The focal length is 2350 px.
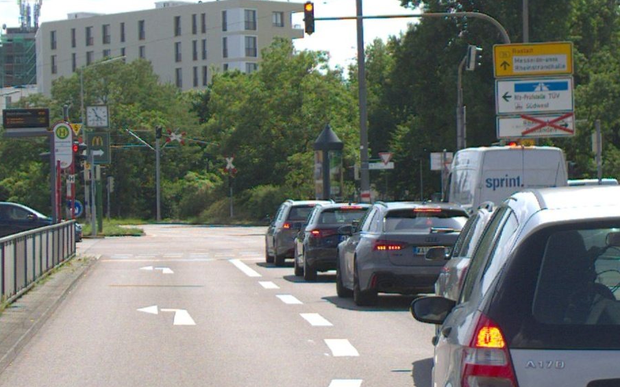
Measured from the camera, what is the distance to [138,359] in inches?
868

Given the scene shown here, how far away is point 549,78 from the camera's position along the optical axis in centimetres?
6342

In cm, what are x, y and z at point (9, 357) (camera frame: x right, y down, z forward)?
(-270, 146, 2099)

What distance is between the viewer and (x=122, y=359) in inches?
869

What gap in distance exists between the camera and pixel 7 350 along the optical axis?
72.3 feet

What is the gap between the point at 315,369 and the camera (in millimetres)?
20757

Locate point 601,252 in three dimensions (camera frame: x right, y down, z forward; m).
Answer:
(1.03, 0.21, 8.34)

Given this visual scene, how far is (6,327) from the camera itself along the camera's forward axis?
25.4m

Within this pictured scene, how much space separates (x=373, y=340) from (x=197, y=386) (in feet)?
20.3

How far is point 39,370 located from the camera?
2042cm

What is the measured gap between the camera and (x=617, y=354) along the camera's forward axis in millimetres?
8196

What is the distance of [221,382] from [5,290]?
713 cm

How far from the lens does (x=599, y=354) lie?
8.20 meters

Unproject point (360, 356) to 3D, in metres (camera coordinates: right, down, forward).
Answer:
(0.48, 1.56, 22.58)
